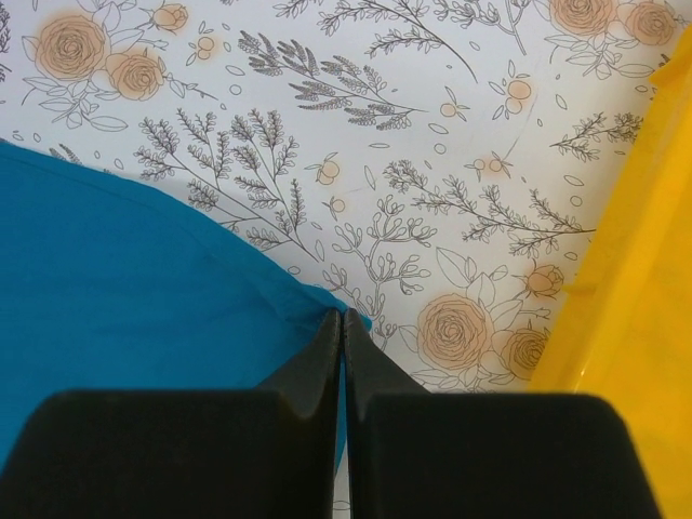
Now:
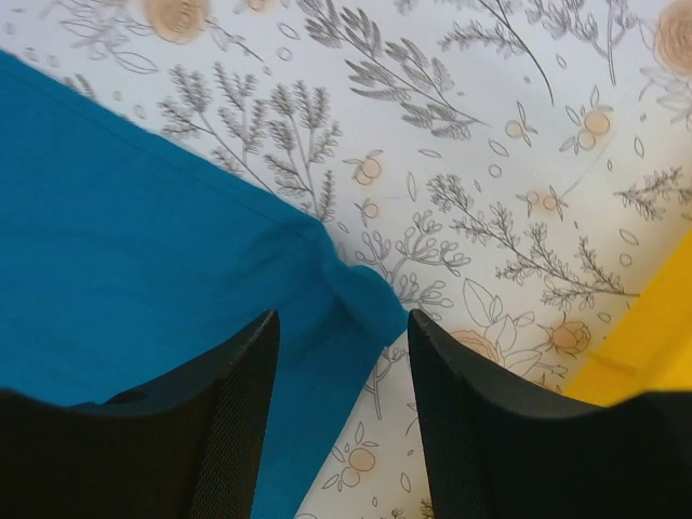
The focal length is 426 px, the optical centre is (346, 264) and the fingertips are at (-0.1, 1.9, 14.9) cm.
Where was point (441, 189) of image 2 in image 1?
[396, 174]
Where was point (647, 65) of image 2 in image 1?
[549, 33]
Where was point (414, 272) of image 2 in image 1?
[389, 252]
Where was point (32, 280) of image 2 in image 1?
[43, 330]
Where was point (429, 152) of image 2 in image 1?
[379, 145]
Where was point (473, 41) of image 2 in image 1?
[395, 45]
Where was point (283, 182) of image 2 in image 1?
[255, 197]
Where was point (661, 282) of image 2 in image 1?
[610, 212]
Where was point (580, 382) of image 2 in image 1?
[563, 319]
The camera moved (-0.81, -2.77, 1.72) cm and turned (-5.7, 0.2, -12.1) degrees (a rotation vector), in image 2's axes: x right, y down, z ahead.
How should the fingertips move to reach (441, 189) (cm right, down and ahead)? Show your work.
In image 1: (396, 174)
Lens distortion: small
Corrected for the turn = (396, 174) rotated by (5.7, -0.2, 12.1) degrees = (418, 142)
Parallax in y = 142 - 189 = -47 px
Pixels from centre = 142 - 264 = -122 px
Depth = (focal length × move down - pixels from centre × move ahead) / parallax = (426 × (-2.77) - (-122) × 1.72) / (-47) = (-1180.02 - (-209.84)) / (-47) = -970.18 / (-47) = 20.6 cm
Right of the camera = (x - centre x) × depth / focal length = (441 - 346) × 20.6 / 426 = 4.6 cm
Down from the camera = (y - centre y) × depth / focal length = (189 - 264) × 20.6 / 426 = -3.6 cm
Offset = (right, down, depth) - fingertips = (4.6, -3.6, 20.6) - (-0.1, 1.9, 14.9) = (4.7, -5.5, 5.7) cm
If I closed now, would that point be between the fingertips? no
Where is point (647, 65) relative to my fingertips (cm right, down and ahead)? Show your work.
In image 1: (549, 33)
Lens distortion: small
Corrected for the turn = (549, 33) rotated by (5.7, -0.2, 12.1) degrees = (609, 27)
Parallax in x = 609 - 647 = -38 px
Pixels from centre = 609 - 346 = 263 px
Depth = (focal length × move right - pixels from centre × move ahead) / parallax = (426 × (-0.81) - 263 × 1.72) / (-38) = (-345.06 - 452.36) / (-38) = -797.42 / (-38) = 21.0 cm
Right of the camera ≈ 15.0 cm
Down from the camera ≈ -9.9 cm
Offset = (right, down, depth) - fingertips = (15.0, -9.9, 21.0) - (-0.1, 1.9, 14.9) = (15.1, -11.8, 6.1) cm
If I closed now, would that point be between the fingertips? no
